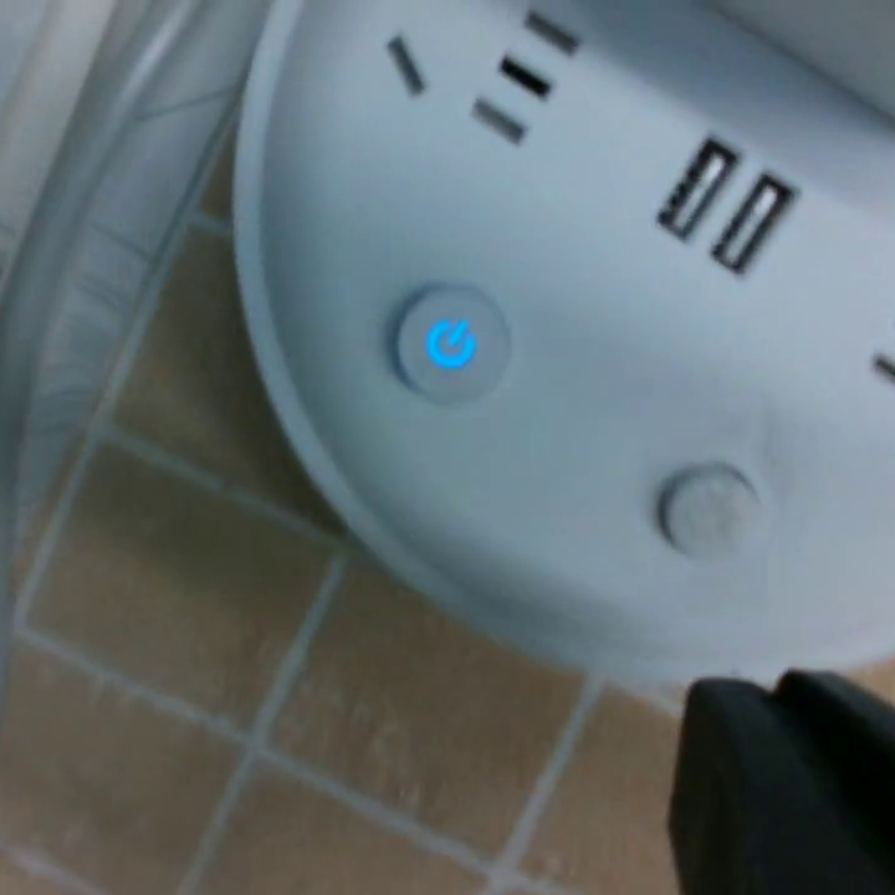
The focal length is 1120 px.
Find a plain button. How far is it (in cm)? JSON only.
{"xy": [707, 506], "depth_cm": 15.3}
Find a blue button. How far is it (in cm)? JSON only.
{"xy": [449, 344], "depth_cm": 15.2}
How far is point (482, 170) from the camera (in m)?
0.150
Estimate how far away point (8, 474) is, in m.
0.188
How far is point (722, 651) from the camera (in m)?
0.159
